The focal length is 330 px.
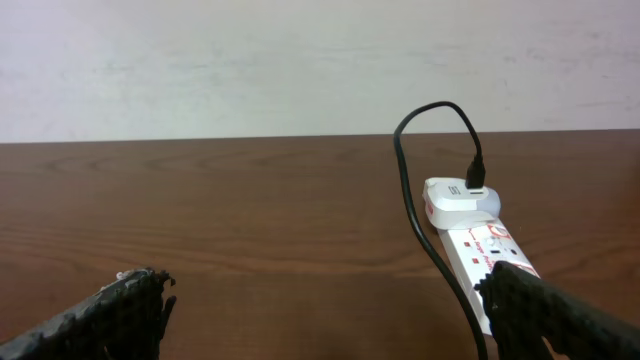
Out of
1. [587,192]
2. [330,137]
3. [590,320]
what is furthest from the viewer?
[330,137]

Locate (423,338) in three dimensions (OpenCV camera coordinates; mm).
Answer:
(85, 128, 257)

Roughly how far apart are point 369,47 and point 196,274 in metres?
0.434

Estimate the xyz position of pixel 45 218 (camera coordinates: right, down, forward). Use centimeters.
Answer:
(-37.4, 5.5, 44.2)

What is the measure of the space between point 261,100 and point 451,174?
352 mm

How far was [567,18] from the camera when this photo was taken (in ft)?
1.635

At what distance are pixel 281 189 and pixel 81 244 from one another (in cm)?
25.4

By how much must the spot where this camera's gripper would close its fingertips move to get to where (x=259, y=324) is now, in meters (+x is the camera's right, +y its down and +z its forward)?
(-0.049, 0.091, 0.184)

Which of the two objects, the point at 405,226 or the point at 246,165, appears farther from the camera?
the point at 246,165

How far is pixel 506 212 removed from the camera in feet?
1.267

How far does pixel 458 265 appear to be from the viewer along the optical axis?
0.301 m

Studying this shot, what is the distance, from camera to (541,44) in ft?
1.703

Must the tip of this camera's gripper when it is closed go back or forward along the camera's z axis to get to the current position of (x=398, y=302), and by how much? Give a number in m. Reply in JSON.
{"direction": "forward", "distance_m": 0.193}

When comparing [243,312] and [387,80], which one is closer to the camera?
[243,312]

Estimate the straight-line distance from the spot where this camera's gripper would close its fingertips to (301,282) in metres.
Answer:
0.231

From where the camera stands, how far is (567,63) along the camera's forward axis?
0.530 meters

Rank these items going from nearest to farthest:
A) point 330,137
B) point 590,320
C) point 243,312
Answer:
point 590,320, point 243,312, point 330,137

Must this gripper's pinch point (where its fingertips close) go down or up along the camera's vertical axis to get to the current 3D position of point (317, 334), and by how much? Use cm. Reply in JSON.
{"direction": "down", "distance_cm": 9.4}

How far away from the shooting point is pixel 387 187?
1.476 feet

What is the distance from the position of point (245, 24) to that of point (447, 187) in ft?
1.353

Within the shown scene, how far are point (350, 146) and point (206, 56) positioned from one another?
11.69 inches

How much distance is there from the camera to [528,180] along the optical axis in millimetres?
440

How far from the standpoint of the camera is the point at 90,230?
410 millimetres

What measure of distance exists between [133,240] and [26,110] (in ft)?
1.600

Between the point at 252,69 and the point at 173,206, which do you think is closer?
the point at 173,206

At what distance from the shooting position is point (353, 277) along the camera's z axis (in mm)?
316

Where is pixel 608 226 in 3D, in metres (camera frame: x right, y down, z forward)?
(0.320, 0.053, 0.353)
